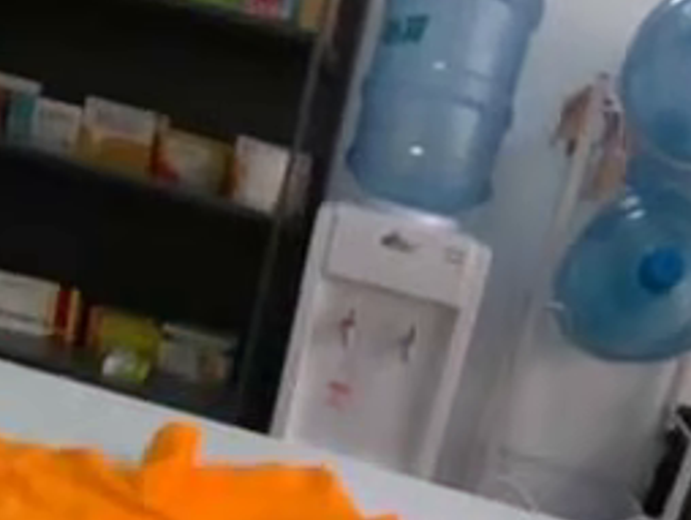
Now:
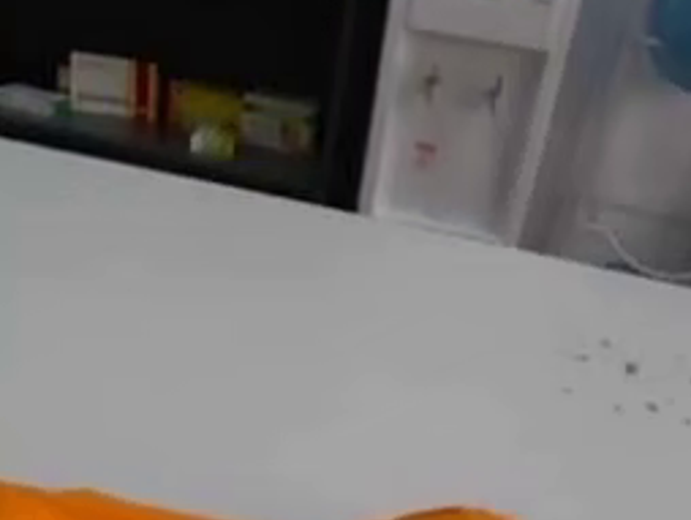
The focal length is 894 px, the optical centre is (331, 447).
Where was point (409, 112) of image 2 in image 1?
[324, 352]
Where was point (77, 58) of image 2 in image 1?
[0, 277]
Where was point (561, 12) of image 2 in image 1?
[472, 272]
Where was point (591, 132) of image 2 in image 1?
[501, 386]
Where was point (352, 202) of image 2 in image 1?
[264, 430]
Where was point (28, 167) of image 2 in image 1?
out of view
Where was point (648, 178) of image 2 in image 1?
[555, 433]
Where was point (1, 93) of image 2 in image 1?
out of view
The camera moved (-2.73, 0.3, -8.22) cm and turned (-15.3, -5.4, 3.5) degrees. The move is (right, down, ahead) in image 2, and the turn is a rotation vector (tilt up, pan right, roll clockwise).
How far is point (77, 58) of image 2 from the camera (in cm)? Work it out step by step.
Same point in image 1: (0, 277)
Lens distortion: small
Corrected for the turn = (0, 277) rotated by (15.3, 5.4, -3.5) degrees = (51, 40)
Parallax in x = 51 − 77 = -26 px
Pixels from centre = 51 − 331 = -280 px
Depth = (focal length × move right − pixels from centre × move ahead) / parallax = (894 × (-2.73) − (-280) × (-8.22)) / (-26) = (-2440.62 − 2301.6) / (-26) = -4742.22 / (-26) = 182.4 cm
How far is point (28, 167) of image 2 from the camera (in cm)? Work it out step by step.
Same point in image 1: out of view, so can't triangulate
Depth by eye ≈ 66.6 cm
